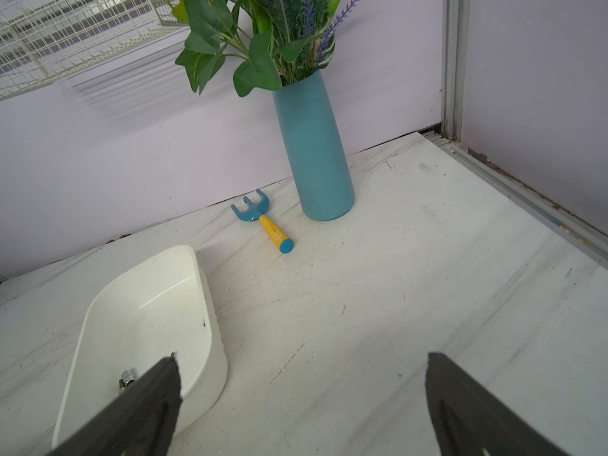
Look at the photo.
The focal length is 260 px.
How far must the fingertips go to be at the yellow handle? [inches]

12.7 inches

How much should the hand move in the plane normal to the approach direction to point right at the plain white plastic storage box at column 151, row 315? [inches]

left by 9.5 inches, down by 8.6 inches

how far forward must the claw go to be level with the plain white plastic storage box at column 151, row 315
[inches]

9.4 inches

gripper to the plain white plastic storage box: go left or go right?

left

